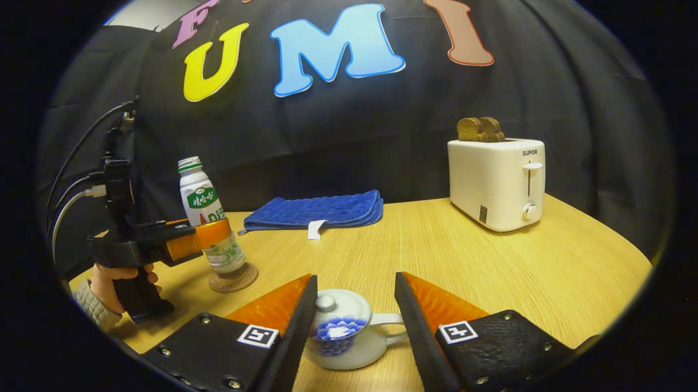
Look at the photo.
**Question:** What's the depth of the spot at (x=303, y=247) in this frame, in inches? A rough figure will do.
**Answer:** approx. 15in

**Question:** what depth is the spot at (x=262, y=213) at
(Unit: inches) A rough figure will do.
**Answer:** approx. 22in

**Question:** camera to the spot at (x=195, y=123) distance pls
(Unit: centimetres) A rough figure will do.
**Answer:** approx. 59cm

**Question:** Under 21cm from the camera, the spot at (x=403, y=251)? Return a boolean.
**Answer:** false

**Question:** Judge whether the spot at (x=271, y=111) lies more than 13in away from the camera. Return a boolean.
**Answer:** true

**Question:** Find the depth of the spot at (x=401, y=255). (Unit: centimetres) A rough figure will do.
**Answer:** approx. 31cm

